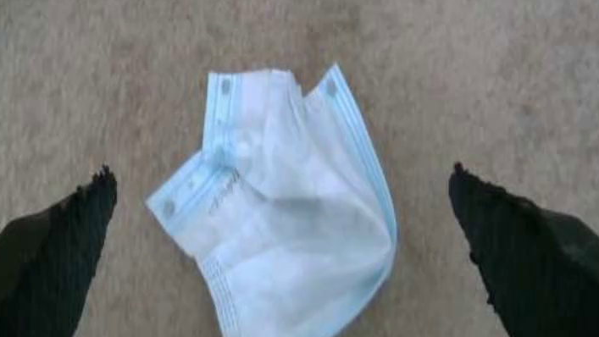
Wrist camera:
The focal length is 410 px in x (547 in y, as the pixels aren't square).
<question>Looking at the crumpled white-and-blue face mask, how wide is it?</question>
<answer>About 93 millimetres.</answer>
